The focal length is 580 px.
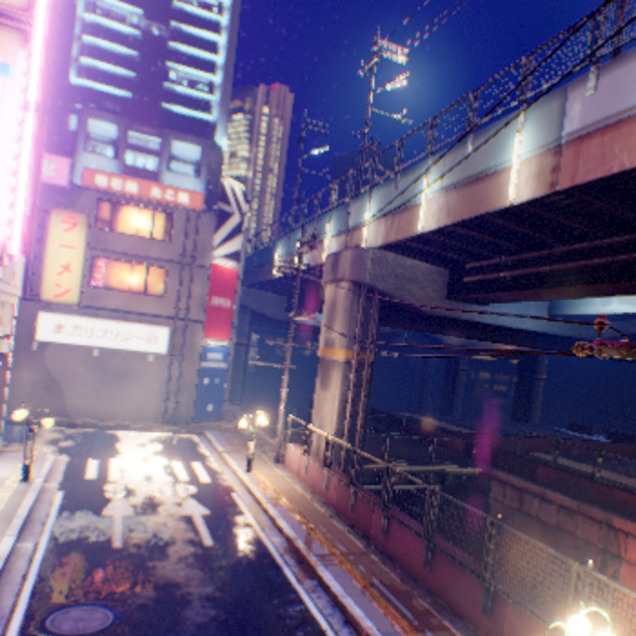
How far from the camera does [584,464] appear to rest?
104 feet

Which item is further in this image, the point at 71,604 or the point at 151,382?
the point at 151,382

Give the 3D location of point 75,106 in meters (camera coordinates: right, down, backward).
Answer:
(-21.70, -19.00, -58.08)

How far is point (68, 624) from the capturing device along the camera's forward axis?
33.2ft

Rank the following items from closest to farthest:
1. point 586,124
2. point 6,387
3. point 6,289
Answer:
point 586,124, point 6,289, point 6,387

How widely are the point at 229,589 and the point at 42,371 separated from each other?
22.5 m

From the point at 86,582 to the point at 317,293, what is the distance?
31004 mm

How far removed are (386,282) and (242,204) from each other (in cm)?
1536

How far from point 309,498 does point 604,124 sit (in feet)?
45.5

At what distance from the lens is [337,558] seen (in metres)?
13.7

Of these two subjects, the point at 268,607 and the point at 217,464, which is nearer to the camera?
the point at 268,607

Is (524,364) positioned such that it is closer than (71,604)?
No

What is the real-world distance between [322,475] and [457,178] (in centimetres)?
1056

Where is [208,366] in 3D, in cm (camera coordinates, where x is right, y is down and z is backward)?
(-612, 290, -3419)

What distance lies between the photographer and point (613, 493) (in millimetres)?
20319

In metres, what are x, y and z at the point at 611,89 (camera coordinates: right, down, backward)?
(6.26, -4.81, -12.14)

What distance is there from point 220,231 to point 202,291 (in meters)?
3.68

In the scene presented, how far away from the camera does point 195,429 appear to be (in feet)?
103

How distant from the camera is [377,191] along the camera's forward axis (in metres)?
24.1

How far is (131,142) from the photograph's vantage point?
195 ft

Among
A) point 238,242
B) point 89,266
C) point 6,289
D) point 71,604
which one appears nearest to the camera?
point 71,604

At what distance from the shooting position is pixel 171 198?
3284cm

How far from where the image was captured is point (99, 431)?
29.1 meters
